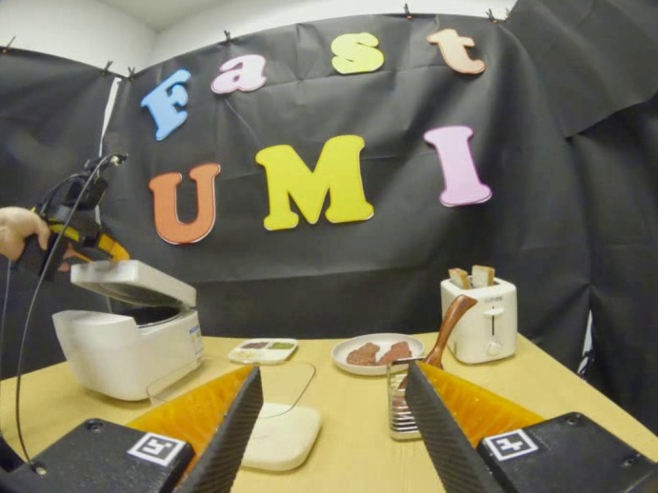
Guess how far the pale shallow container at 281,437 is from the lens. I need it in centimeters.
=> Approximately 32.2 cm
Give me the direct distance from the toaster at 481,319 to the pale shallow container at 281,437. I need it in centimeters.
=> Approximately 39.8 cm
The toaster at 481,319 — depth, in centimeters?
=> Approximately 48.9 cm
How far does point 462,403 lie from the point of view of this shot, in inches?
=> Approximately 3.9 in
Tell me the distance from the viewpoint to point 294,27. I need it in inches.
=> Approximately 38.5 in
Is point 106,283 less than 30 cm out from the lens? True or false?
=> False
